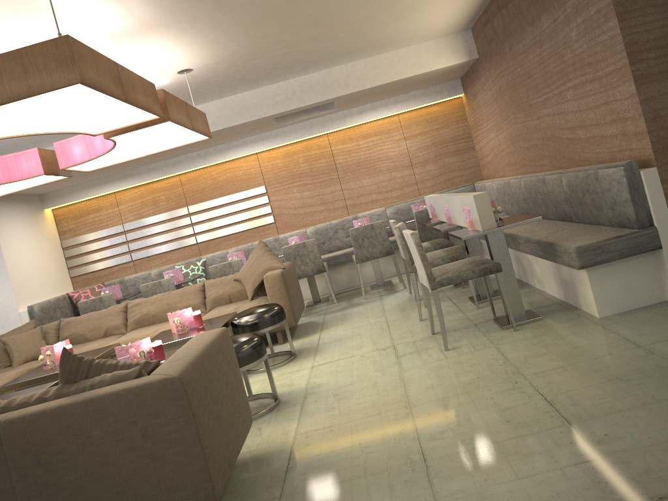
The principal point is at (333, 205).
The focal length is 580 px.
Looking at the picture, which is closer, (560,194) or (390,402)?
(390,402)

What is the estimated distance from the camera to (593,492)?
1770 millimetres

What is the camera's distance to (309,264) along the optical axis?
614cm

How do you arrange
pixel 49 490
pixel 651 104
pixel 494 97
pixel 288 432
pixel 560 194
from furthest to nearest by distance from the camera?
pixel 494 97 → pixel 560 194 → pixel 651 104 → pixel 288 432 → pixel 49 490

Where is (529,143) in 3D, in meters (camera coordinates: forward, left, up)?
(5.35, -1.81, 0.57)

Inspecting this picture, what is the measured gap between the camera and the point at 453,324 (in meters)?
4.14

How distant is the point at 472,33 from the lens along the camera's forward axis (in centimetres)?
623

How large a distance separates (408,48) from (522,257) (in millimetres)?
2718

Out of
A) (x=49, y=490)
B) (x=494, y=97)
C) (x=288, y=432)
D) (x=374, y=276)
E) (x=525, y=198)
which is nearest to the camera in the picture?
(x=49, y=490)

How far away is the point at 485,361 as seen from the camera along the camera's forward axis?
3.19 meters

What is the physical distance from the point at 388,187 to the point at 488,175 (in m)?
1.28

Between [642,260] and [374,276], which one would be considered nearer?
[642,260]

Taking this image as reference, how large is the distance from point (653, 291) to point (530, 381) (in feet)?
3.92

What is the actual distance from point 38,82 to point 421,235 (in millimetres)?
4252

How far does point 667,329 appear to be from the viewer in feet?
9.62

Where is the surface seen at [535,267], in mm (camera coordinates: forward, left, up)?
(4439, -1554, -477)

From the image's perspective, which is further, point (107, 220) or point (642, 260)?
point (107, 220)

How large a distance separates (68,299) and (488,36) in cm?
581

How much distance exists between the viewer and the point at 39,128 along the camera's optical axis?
3253 mm

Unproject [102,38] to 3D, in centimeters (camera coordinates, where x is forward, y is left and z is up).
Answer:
(377, 152, 109)

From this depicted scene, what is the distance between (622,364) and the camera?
8.70 ft

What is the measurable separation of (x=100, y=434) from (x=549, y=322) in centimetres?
266

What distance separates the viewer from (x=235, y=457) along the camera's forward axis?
2.38 metres
